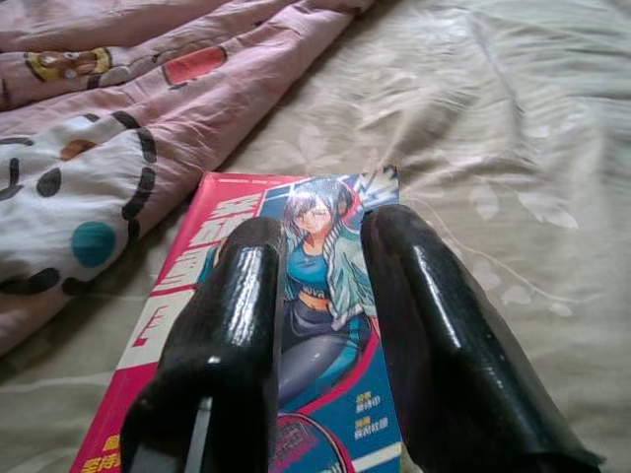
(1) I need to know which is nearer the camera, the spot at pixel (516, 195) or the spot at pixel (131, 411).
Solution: spot at pixel (131, 411)
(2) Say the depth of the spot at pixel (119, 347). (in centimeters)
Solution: 22.0
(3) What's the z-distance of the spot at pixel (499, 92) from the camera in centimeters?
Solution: 35.8
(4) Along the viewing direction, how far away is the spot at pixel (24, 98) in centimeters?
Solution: 36.3
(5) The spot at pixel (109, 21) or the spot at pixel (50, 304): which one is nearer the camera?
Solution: spot at pixel (50, 304)
